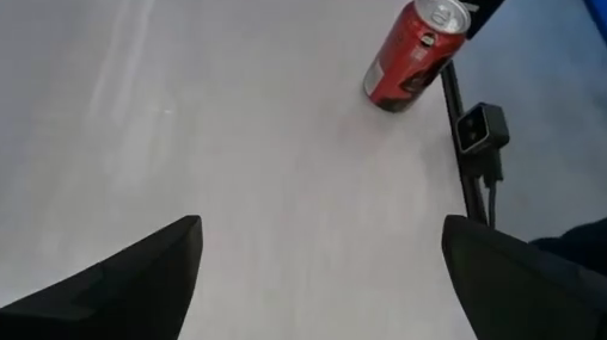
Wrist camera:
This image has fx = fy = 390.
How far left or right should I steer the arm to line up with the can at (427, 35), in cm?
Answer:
11.8 centimetres to the right.
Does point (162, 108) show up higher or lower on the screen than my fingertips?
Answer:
Higher.
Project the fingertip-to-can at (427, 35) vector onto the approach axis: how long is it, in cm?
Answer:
~26.7 centimetres.
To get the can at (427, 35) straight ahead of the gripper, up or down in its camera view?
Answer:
Up.
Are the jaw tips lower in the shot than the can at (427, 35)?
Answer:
Yes.
